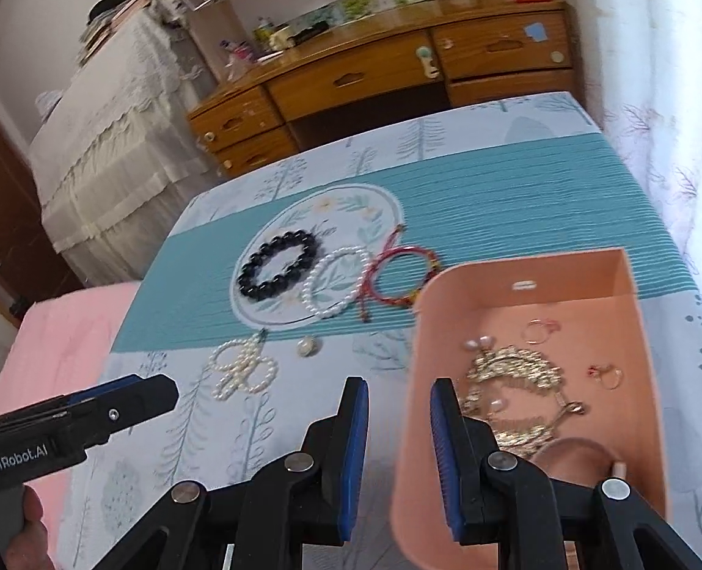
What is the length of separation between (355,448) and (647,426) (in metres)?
0.155

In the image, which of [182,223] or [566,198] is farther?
[182,223]

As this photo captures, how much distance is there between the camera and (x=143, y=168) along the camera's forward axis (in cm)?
120.5

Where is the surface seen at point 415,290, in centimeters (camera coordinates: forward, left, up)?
(28.3, -4.9, -0.4)

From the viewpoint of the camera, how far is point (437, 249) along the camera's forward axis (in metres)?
0.313

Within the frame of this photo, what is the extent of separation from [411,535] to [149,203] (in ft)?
4.995

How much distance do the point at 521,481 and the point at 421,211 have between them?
31.3cm

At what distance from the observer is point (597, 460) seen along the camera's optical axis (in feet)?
0.498

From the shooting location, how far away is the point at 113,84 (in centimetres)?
112.3

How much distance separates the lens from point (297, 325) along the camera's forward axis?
12.78 inches

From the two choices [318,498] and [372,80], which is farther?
[372,80]

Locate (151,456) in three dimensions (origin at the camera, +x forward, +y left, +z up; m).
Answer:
(0.300, 0.200, -0.162)

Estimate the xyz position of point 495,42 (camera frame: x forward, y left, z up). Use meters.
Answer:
(0.723, -0.329, 0.600)

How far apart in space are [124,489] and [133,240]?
1.520 meters

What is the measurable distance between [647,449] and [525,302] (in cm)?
13.1

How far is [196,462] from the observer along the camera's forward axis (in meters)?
0.275

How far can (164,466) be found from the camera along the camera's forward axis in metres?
0.286

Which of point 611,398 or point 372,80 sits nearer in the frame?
point 611,398

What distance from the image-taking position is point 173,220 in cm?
137.9

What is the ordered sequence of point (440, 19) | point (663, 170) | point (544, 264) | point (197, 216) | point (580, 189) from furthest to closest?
point (440, 19) → point (197, 216) → point (663, 170) → point (580, 189) → point (544, 264)

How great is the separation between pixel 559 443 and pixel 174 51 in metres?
1.546

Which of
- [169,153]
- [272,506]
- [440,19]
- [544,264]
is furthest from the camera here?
[169,153]

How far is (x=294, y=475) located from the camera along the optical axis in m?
0.074
